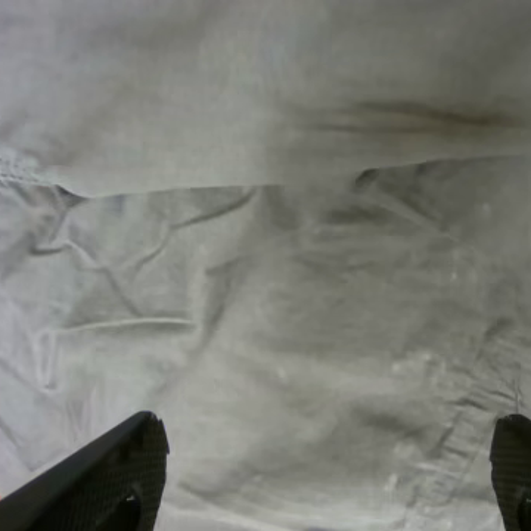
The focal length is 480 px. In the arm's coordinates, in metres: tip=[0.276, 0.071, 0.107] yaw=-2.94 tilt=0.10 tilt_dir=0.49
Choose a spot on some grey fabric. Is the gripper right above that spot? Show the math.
Grey fabric: at (393, 300)
Going straight down, the gripper lands at: (355, 224)
Error right in the image ≈ 0.018 m
Error up in the image ≈ -0.035 m
Image right, in the arm's axes = (cos(yaw), sin(yaw)) = (cos(-2.94), sin(-2.94)) = (-0.980, -0.200)
Image up, in the arm's axes = (-sin(yaw), cos(yaw)) = (0.200, -0.980)
Move = error right · image right + error up · image up = 0.018 · (-0.980, -0.200) + (-0.035) · (0.200, -0.980) = (-0.025, 0.031) m
New position = tip + move = (0.276, 0.071) + (-0.025, 0.031) = (0.251, 0.102) m
Distance to move = √((-0.025)² + 0.031²) = 0.040 m
Lined up (within 0.02 m)? 0.040 ≥ 0.02, so no
